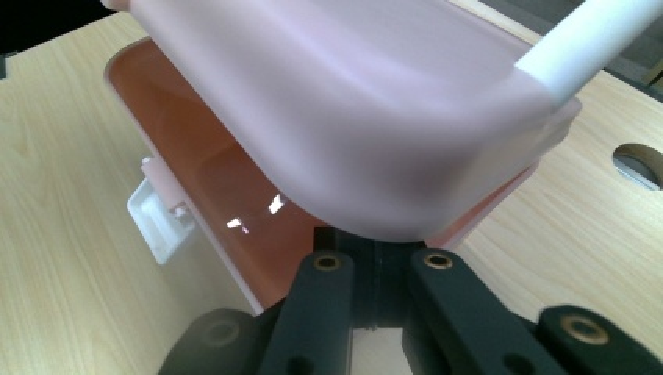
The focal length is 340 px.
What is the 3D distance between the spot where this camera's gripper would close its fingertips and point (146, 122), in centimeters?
16.9

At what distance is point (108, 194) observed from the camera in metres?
0.310

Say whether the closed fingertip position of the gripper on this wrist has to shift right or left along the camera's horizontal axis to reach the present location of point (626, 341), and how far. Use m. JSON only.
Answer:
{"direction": "right", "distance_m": 0.037}

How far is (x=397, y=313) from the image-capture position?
0.081 metres

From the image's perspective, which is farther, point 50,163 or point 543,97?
point 50,163

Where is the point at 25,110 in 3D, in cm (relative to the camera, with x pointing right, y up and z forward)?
(-33.1, 8.4, 36.7)

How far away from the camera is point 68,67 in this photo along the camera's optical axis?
0.397m

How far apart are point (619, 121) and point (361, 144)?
37.4 centimetres

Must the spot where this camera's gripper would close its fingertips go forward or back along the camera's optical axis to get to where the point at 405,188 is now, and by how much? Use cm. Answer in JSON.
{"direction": "back", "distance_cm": 3.8}

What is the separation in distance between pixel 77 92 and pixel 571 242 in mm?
509

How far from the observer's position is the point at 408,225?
80 millimetres

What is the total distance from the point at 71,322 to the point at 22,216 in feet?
0.393

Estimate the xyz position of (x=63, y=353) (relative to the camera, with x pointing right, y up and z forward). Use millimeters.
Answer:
(-194, -121, 245)

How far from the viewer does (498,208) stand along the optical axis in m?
0.286

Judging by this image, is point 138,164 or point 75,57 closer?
point 138,164

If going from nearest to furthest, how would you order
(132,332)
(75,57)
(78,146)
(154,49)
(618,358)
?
1. (618,358)
2. (154,49)
3. (132,332)
4. (78,146)
5. (75,57)

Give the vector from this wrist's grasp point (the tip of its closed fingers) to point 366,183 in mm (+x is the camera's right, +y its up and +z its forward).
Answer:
(-1, 7, -37)

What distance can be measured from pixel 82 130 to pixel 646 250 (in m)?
0.521

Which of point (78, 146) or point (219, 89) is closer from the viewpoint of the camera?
point (219, 89)

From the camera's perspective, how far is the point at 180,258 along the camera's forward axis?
0.276m

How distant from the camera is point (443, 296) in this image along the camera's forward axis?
6.1 centimetres

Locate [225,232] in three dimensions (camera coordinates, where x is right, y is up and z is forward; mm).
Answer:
(-87, -37, 281)

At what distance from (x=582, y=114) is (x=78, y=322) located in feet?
1.560

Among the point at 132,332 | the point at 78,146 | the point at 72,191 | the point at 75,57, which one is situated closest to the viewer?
the point at 132,332

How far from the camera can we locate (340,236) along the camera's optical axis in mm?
85

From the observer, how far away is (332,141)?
0.246ft
